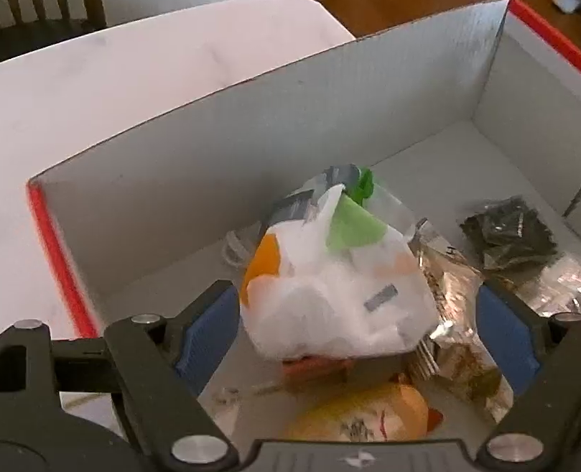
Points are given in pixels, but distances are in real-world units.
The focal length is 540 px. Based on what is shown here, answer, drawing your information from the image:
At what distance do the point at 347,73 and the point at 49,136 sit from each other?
228mm

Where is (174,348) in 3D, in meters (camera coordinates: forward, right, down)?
(0.102, -0.023, 0.022)

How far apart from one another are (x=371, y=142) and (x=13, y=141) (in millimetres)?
260

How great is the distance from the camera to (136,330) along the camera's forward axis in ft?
0.33

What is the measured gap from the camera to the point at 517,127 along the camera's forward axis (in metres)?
0.32

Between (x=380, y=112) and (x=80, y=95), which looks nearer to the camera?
(x=380, y=112)

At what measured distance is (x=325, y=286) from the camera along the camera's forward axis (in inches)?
8.05

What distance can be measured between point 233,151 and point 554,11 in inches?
74.53

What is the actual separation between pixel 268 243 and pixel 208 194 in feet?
0.23

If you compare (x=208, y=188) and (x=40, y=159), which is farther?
(x=40, y=159)

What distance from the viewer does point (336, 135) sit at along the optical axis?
0.29m

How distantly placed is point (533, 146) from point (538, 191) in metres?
0.03

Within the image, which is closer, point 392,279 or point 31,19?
point 392,279

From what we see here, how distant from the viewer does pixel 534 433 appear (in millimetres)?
63

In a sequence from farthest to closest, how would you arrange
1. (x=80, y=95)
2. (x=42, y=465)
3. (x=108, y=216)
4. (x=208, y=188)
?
1. (x=80, y=95)
2. (x=208, y=188)
3. (x=108, y=216)
4. (x=42, y=465)

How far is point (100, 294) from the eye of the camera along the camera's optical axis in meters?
0.28

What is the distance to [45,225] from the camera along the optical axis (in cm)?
19.6

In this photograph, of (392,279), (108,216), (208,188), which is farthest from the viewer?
(208,188)

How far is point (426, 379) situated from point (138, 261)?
0.16m

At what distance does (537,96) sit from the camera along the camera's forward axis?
28.8cm

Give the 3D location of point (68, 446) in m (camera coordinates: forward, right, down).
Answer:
(0.062, -0.029, 0.028)

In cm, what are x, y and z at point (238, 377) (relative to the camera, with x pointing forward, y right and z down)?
(27.1, -2.8, 7.3)

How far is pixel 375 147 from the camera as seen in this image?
1.064ft
